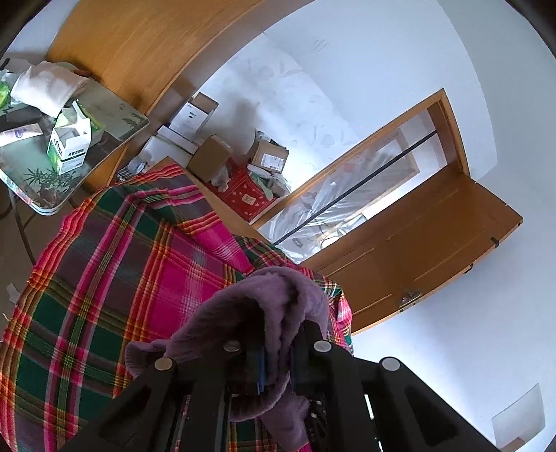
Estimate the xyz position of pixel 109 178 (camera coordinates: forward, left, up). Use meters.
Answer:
(0.838, 0.810, 0.251)

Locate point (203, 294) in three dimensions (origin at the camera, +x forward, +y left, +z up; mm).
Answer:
(334, 120, -109)

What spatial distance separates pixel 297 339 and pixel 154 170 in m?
0.449

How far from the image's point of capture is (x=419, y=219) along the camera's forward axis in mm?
1590

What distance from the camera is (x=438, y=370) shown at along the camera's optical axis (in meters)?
0.977

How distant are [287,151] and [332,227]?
3.540 feet

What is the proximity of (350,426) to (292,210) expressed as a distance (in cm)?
198.1

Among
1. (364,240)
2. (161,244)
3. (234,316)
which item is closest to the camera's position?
(234,316)

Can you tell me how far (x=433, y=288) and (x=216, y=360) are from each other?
1497 mm

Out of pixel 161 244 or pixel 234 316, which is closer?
pixel 234 316

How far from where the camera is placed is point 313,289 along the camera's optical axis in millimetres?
109

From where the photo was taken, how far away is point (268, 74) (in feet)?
3.621

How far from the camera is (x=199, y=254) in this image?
38.0 centimetres

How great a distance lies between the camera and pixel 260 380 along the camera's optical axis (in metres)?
0.065

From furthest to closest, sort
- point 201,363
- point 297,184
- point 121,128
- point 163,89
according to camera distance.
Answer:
1. point 297,184
2. point 163,89
3. point 121,128
4. point 201,363

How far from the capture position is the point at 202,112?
111.4 centimetres

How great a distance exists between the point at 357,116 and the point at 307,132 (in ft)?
1.147

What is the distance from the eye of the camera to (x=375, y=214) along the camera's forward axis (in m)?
2.061

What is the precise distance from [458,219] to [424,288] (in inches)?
24.70

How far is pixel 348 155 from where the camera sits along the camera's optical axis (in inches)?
56.21

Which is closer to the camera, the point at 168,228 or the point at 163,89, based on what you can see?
the point at 168,228

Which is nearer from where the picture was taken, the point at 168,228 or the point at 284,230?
the point at 168,228

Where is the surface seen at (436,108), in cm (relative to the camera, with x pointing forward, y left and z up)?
(124.2, -123.7, 95.6)
